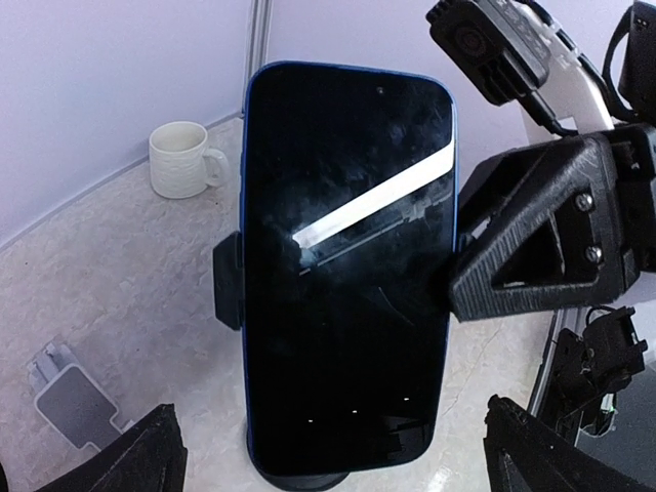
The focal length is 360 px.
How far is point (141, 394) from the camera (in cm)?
32.5
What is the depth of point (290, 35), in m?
0.615
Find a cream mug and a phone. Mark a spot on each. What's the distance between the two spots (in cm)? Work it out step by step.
Cream mug: at (186, 166), depth ≈ 48.4 cm
Phone: at (344, 325), depth ≈ 11.2 cm
Difference in the image plane ≈ 25.2 cm
Depth difference = 48.4 − 11.2 = 37.2 cm
Straight-line distance = √(difference in the image plane² + depth difference²) = √(25.2² + 37.2²) = 44.9 cm
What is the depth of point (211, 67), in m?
0.608
